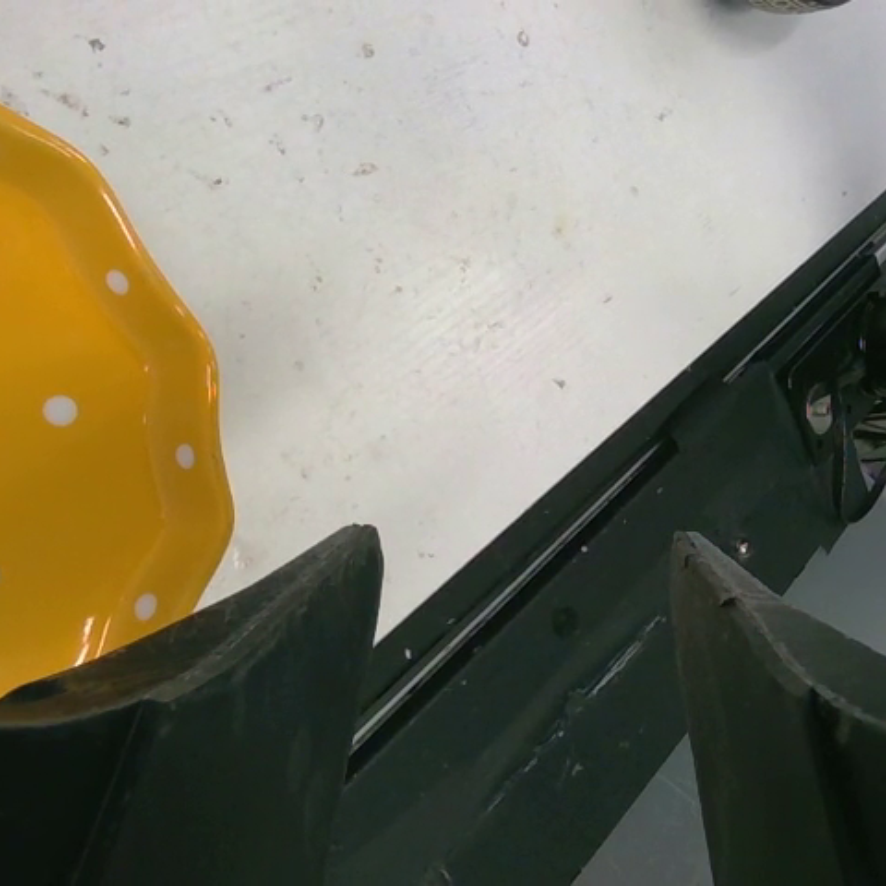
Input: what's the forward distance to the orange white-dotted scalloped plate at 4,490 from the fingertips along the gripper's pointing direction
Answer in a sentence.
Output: The forward distance from the fingertips along the approach axis to the orange white-dotted scalloped plate at 4,490 is 1.2 inches.
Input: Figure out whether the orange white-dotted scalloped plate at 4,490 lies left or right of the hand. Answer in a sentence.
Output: The lateral correction needed for the orange white-dotted scalloped plate at 4,490 is to the left.
